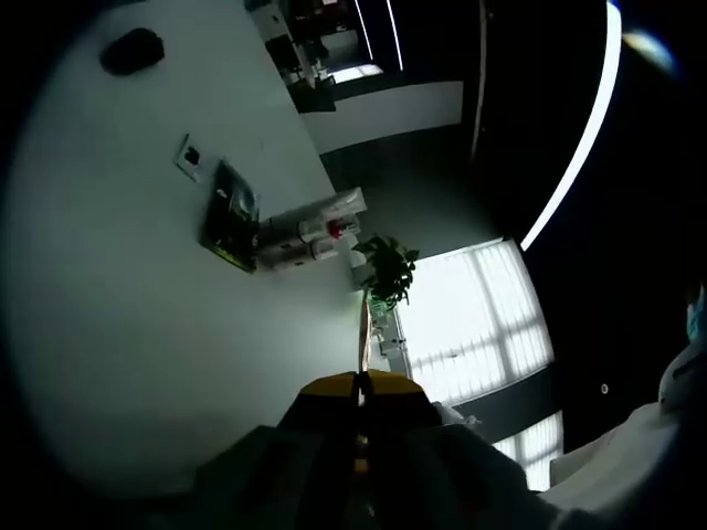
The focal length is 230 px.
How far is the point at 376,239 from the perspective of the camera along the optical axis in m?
1.28

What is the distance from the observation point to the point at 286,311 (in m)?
0.40

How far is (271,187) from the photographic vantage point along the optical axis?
46.6cm

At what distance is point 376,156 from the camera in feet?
11.44

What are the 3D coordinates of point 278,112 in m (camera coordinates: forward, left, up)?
(0.612, 0.256, 0.500)

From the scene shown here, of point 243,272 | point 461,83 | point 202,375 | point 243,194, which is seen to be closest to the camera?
point 202,375

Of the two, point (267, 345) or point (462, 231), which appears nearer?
point (267, 345)

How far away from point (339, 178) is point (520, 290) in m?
3.04

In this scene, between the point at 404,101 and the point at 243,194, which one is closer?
the point at 243,194

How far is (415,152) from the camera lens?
339.3 cm

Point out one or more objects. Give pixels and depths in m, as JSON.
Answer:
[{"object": "packet", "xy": [230, 219], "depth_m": 0.287}]

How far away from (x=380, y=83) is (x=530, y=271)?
10.141ft

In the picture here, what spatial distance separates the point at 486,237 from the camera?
105.46 inches

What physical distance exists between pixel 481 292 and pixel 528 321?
0.75 metres

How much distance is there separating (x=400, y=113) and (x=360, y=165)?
3.729 feet

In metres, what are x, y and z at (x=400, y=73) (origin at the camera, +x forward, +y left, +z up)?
(2.374, -0.599, 2.653)

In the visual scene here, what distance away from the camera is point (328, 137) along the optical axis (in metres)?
2.76

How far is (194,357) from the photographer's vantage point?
174 mm
